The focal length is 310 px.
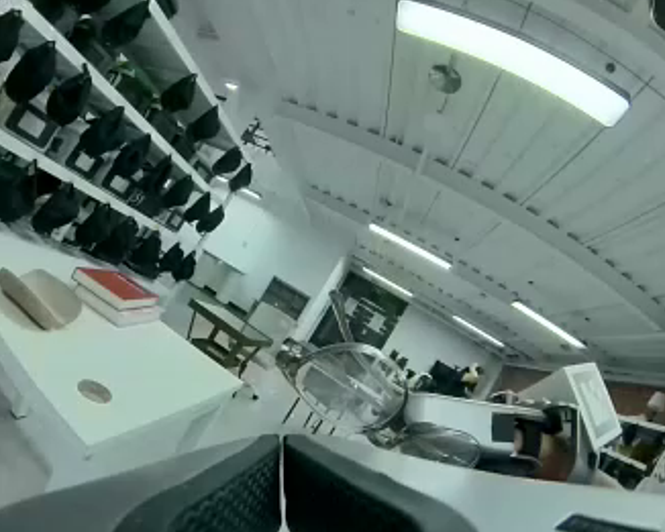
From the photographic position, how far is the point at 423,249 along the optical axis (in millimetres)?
3819

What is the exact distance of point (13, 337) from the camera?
315 mm

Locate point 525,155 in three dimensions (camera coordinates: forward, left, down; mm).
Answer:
(2186, -1481, -837)

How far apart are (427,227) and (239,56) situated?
9.889 feet

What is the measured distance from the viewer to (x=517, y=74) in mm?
1292

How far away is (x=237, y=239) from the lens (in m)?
4.478

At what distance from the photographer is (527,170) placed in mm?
2303

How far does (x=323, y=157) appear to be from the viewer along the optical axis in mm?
3882

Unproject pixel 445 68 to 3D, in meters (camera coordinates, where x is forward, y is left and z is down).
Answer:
(1.515, -0.634, -1.057)

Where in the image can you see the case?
(37,296)

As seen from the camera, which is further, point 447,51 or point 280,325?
point 280,325

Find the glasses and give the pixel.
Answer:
(351,380)

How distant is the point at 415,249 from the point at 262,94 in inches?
99.02

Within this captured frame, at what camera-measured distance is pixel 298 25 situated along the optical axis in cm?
206.9

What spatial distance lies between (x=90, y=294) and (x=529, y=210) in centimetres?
321.7

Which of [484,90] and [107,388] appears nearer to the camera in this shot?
[107,388]

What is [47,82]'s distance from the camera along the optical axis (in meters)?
0.718

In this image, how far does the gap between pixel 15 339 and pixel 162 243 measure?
1.674 meters
